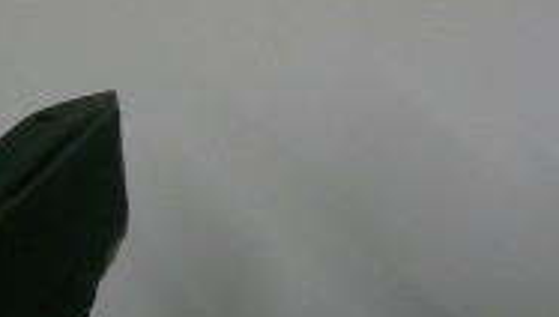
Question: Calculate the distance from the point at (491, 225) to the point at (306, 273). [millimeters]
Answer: about 42 mm

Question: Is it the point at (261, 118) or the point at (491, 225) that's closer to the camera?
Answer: the point at (491, 225)

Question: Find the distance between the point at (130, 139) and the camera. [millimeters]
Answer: about 165 mm

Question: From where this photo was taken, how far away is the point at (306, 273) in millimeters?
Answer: about 141 mm

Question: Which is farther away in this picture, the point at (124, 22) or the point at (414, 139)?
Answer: the point at (124, 22)

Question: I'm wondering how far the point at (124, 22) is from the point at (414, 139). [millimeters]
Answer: about 91 mm

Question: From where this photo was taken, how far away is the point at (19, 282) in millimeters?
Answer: about 70 mm

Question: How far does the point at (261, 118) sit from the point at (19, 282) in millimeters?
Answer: about 101 mm

